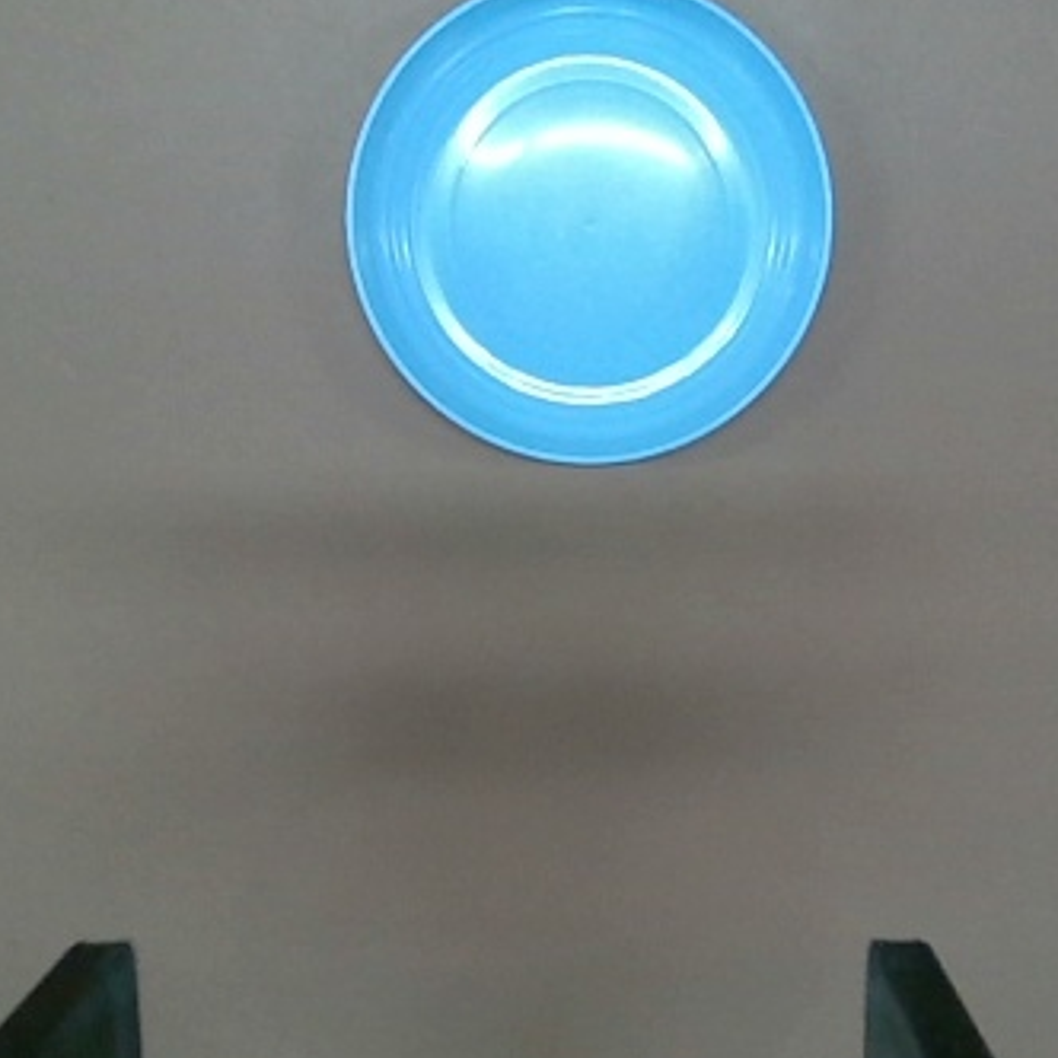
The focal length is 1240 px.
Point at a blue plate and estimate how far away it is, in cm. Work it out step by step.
Location: (591, 167)
Endpoints: (348, 218), (830, 218)
Size in the image = 830 - 348 = 482 px
Actual size ~ 19.6 cm
Depth = focal length * actual size / size in the image = 1240 * 19.6 / 482 = 50.4 cm
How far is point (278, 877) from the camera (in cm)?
58.0
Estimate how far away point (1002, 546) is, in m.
0.557
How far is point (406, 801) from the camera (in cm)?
57.4
